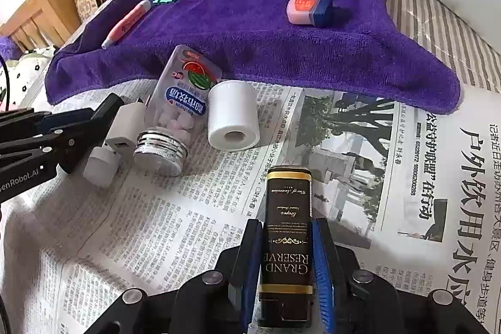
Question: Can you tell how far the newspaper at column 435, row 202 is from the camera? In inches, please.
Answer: 4.8 inches

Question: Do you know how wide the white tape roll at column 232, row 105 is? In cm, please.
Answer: 2.7 centimetres

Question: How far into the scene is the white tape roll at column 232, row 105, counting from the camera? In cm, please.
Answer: 13.6 centimetres

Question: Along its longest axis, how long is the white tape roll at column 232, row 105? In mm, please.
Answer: 40 millimetres

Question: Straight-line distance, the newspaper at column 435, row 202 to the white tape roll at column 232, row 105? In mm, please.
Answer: 119 millimetres

